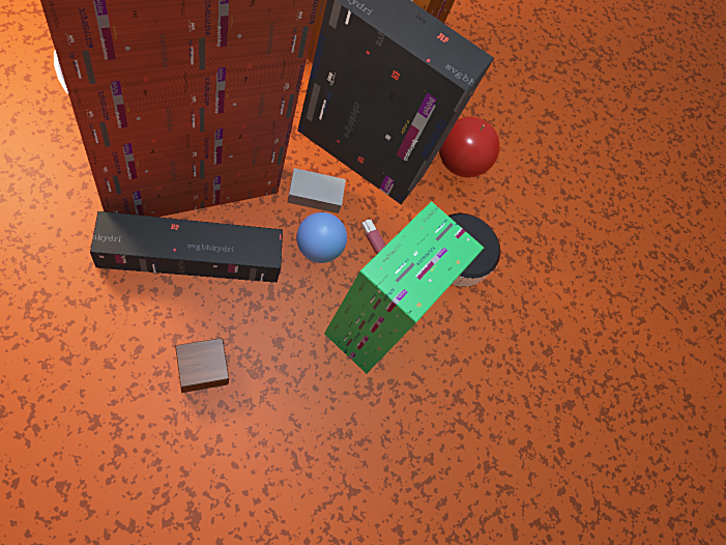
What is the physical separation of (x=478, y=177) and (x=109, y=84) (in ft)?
1.59

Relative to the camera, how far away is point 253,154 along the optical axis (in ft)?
2.08

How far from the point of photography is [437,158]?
808 mm

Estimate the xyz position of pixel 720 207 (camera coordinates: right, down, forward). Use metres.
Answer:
(0.510, -0.092, 0.889)

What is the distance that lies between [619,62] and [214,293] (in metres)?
0.72

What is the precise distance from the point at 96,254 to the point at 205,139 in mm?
163

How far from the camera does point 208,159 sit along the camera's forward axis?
2.014 ft

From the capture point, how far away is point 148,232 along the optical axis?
2.074ft

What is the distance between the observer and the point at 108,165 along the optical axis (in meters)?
0.56

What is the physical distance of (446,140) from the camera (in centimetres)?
76.0

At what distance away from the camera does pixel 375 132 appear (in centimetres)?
68.9

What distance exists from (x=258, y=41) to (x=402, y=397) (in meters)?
0.39

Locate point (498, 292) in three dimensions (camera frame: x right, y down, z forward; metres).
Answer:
(0.164, 0.024, 0.748)

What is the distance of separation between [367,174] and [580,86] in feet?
1.28

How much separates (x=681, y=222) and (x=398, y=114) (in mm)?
467

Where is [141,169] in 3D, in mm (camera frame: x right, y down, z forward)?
(-214, -99, 590)

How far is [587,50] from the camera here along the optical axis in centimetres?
95.7

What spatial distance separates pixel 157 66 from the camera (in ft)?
1.55
